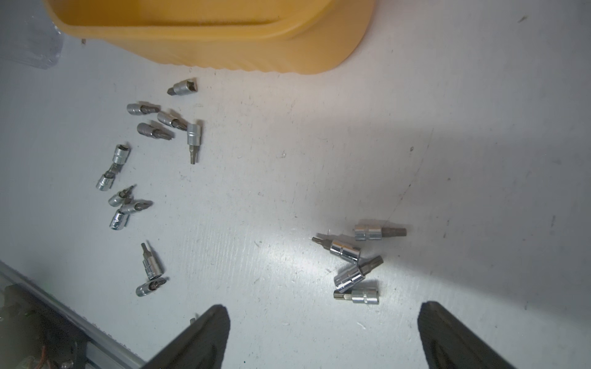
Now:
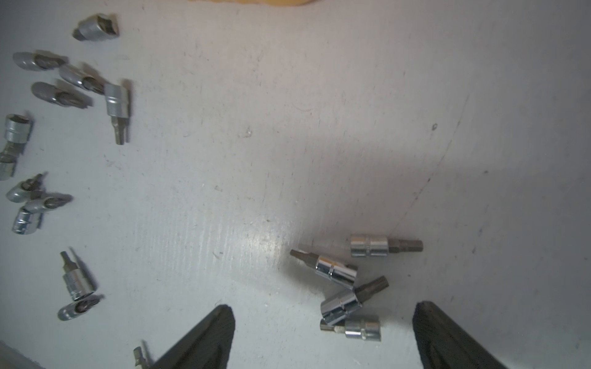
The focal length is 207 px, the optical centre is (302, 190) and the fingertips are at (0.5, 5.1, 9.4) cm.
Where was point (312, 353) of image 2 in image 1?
[328, 320]
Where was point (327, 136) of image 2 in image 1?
[338, 156]
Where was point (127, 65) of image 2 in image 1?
[201, 110]
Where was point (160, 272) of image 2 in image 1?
[214, 258]
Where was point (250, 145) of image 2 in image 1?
[284, 163]
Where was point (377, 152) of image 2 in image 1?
[373, 166]
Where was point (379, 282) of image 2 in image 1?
[376, 260]
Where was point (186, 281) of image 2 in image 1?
[233, 265]
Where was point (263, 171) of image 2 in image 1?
[293, 181]
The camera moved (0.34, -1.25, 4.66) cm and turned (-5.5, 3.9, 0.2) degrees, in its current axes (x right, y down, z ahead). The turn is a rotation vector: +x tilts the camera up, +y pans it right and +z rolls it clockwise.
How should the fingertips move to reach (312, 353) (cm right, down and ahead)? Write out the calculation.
Same point in image 1: (328, 320)
Lens distortion: small
Corrected for the turn = (328, 320) rotated by (5.5, -3.9, -0.2) degrees = (313, 293)
Parallax in y = 293 − 353 = -60 px
Pixels from centre = 293 − 190 = 103 px
Depth = (focal length × move down − pixels from centre × move ahead) ÷ parallax = (207 × (-1.25) − 103 × 4.66) ÷ (-60) = (-258.75 − 479.98) ÷ (-60) = -738.73 ÷ (-60) = 12.3 cm
Right of the camera ≈ 0.6 cm
Down from the camera ≈ 9.1 cm
Offset = (right, down, depth) − fingertips = (0.6, 9.1, 12.3) − (0.5, 5.1, 9.4) = (0.1, 4.0, 2.9) cm
Between the fingers? no
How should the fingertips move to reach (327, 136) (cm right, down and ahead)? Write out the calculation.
Same point in image 1: (338, 156)
Lens distortion: small
Corrected for the turn = (338, 156) rotated by (5.5, -3.9, -0.2) degrees = (324, 136)
Parallax in x = 324 − 327 = -3 px, too small to triangulate
Estimated depth ≈ 10.6 cm
Right of the camera ≈ 1.3 cm
Down from the camera ≈ -2.6 cm
Offset = (right, down, depth) − fingertips = (1.3, -2.6, 10.6) − (0.5, 5.1, 9.4) = (0.8, -7.7, 1.2) cm
Between the fingers? no
